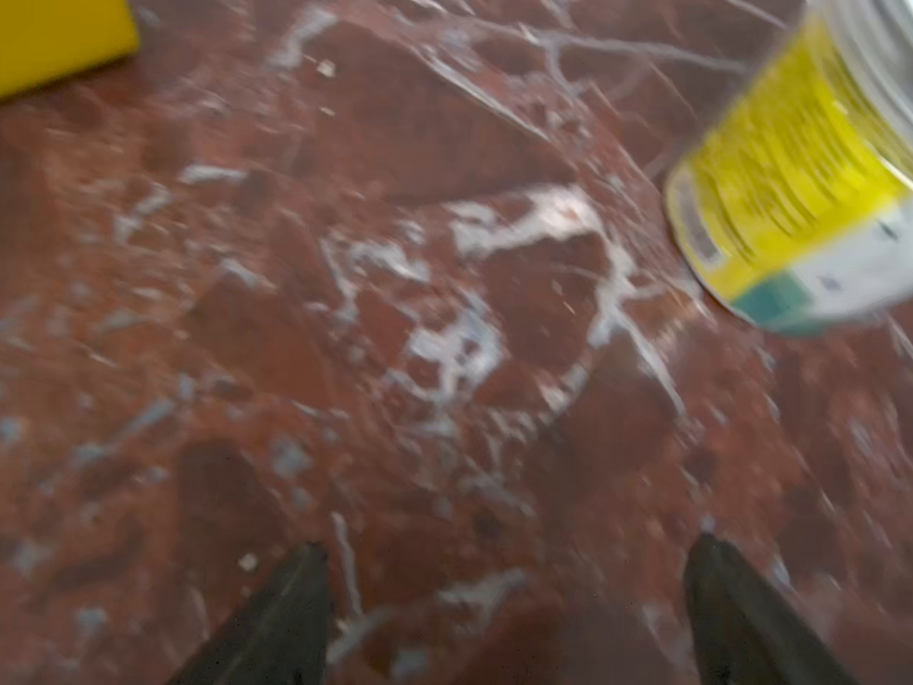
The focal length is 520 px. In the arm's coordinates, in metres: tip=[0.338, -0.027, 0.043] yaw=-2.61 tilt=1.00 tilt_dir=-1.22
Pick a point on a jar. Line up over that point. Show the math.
Jar: pixel (867, 143)
Spot straight below the gripper: (474, 566)
Gap right in the picture: about 0.076 m
Gap up in the picture: about 0.080 m
Picture right, in the arm's axes = (cos(yaw), sin(yaw)) = (cos(-2.61), sin(-2.61)) = (-0.862, -0.507)
Picture up, in the arm's axes = (-sin(yaw), cos(yaw)) = (0.507, -0.862)
Move = gap right * picture right + gap up * picture up = 0.076 * (-0.862, -0.507) + 0.080 * (0.507, -0.862) = (-0.025, -0.107) m
Goal = tip + move = (0.338, -0.027) + (-0.025, -0.107) = (0.313, -0.134) m
Distance to move = sqrt((-0.025)^2 + (-0.107)^2) = 0.110 m
Lined up already (within 0.02 m)? 0.110 >= 0.02, so no
